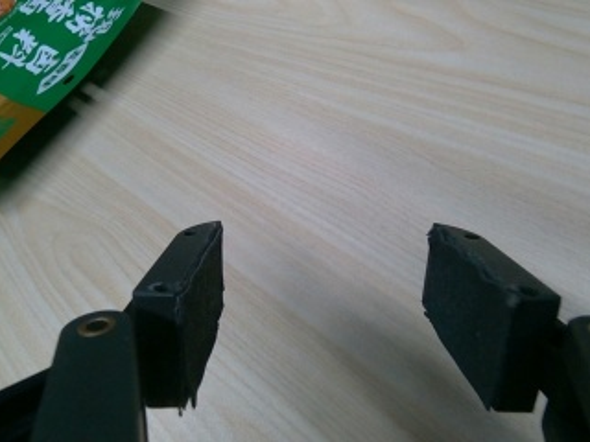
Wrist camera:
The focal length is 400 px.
Query: How far is the spot at pixel (236, 266) from where the picture was taken?
A: 216 millimetres B: 152 millimetres
Result: B
Query: From where this photo was taken, how far away is the spot at pixel (246, 336)?
A: 77 millimetres B: 139 millimetres C: 43 millimetres D: 251 millimetres
Result: B
Query: Say which is nearer to the lens: the spot at pixel (23, 100) or the spot at pixel (321, 221).
A: the spot at pixel (23, 100) B: the spot at pixel (321, 221)
Result: B
Query: Find the depth of the spot at pixel (519, 140).
A: 88 millimetres B: 146 millimetres
Result: B
Query: How far is the spot at pixel (519, 140) to the spot at pixel (23, 100)?
A: 123 millimetres B: 506 millimetres C: 250 millimetres D: 61 millimetres
Result: C
Query: What's the camera depth reading for the spot at pixel (271, 24)?
A: 209 millimetres B: 420 millimetres
Result: A
